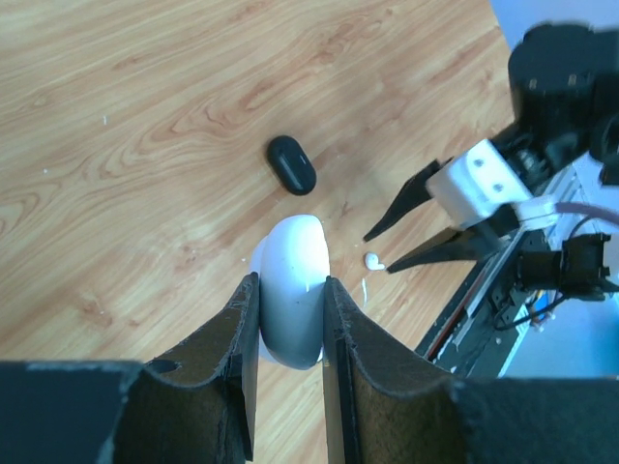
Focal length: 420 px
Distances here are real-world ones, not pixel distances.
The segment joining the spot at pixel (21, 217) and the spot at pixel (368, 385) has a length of thirty-three centimetres.
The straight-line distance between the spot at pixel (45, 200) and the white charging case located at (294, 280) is twenty-eight centimetres.
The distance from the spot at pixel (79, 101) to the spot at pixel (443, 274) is forty-eight centimetres.
